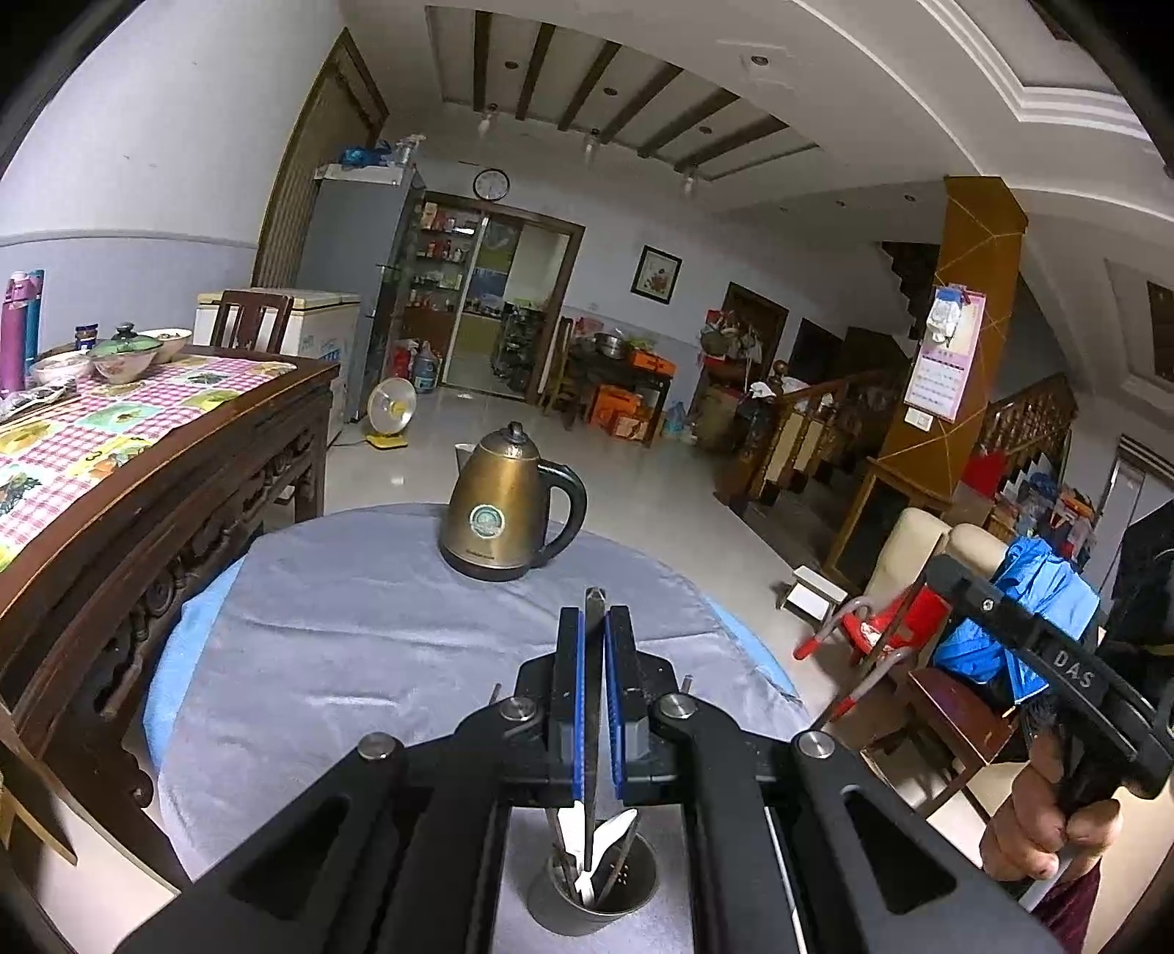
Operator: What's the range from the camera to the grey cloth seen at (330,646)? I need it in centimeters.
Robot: 45.6 cm
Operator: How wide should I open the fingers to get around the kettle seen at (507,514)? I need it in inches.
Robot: 8.3 in
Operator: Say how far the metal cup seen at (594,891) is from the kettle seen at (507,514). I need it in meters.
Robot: 0.513 m
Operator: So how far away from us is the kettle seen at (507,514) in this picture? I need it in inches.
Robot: 26.0 in
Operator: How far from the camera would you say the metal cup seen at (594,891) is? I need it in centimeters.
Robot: 24.6 cm
